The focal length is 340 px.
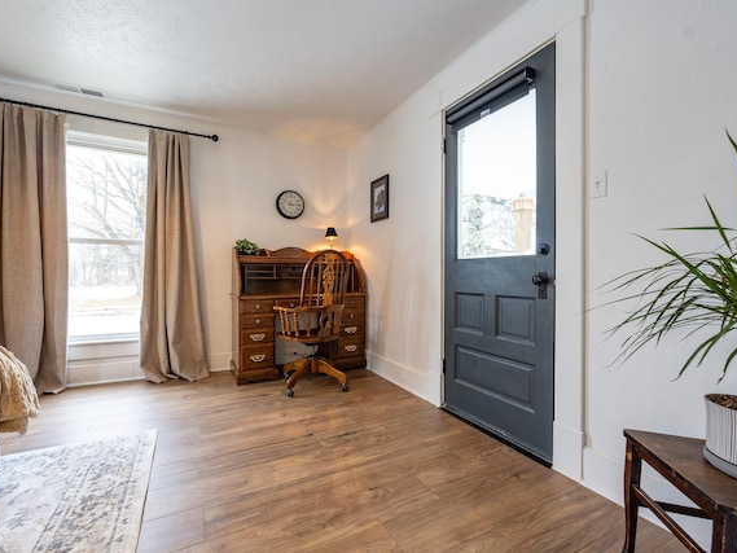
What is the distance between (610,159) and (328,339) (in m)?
2.10

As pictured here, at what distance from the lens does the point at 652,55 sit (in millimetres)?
1347

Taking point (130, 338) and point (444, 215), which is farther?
point (130, 338)

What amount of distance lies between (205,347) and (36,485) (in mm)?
1792

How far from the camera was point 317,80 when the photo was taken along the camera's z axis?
251 centimetres

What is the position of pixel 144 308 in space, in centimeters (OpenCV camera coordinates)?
(-194, 28, 284)

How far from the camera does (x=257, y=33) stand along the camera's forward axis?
1.99 metres

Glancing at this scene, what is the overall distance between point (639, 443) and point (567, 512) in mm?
527

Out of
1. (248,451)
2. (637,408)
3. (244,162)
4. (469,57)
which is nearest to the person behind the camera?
(637,408)

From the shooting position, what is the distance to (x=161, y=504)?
4.37 feet

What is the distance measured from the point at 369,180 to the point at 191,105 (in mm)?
1720

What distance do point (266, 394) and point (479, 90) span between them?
2601mm

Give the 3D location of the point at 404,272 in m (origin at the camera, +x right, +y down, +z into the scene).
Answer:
(0.30, -0.03, 2.85)

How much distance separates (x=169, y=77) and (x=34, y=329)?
85.4 inches

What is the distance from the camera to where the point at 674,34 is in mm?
1289

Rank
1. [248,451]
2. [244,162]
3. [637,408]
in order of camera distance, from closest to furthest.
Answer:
1. [637,408]
2. [248,451]
3. [244,162]

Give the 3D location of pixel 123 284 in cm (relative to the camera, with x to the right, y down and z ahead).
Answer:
(-223, 7, 297)

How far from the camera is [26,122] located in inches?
97.9

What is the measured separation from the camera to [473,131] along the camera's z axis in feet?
7.23

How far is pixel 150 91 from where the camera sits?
8.59ft

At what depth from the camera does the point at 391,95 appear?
8.95ft

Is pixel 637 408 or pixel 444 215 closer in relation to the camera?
pixel 637 408

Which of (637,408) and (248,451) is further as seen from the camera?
(248,451)
